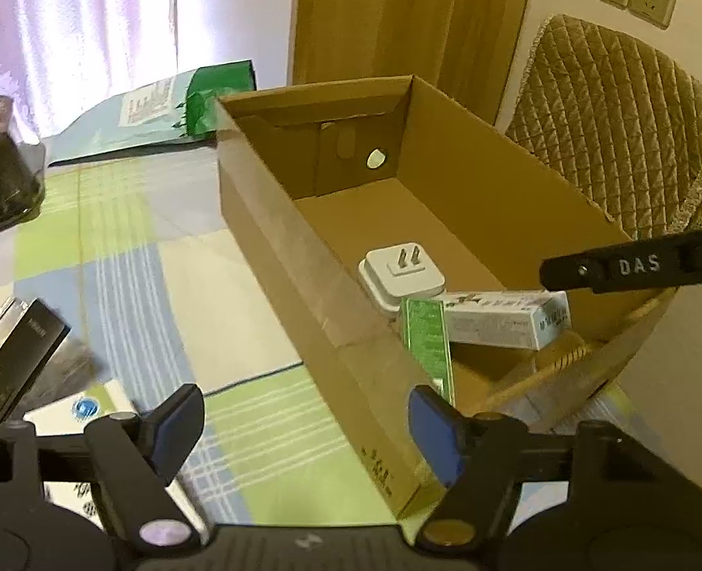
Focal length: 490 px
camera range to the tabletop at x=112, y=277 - 39.0 centimetres
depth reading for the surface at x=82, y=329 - 34.6 centimetres
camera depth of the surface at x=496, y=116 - 98.9 centimetres
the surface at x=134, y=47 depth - 120.5 centimetres
